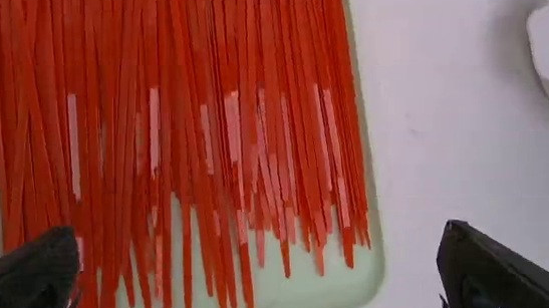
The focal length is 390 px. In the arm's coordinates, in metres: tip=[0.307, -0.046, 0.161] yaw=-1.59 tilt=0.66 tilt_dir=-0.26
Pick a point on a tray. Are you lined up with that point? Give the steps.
Tray: at (329, 299)
Where the gripper would land if it went straight down: (209, 197)
Offset right in the picture: about 0.091 m
Offset up in the picture: about -0.076 m
Picture right, in the arm's axes = (cos(yaw), sin(yaw)) = (cos(-1.59), sin(-1.59)) = (-0.019, -1.000)
Picture up, in the arm's axes = (-sin(yaw), cos(yaw)) = (1.000, -0.019)
Move = offset right * picture right + offset up * picture up = 0.091 * (-0.019, -1.000) + (-0.076) * (1.000, -0.019) = (-0.078, -0.090) m
Target = tip + move = (0.307, -0.046) + (-0.078, -0.090) = (0.229, -0.136) m
Distance to move = sqrt((-0.078)^2 + (-0.090)^2) = 0.119 m
Lined up (within 0.02 m)? 0.119 >= 0.02, so no
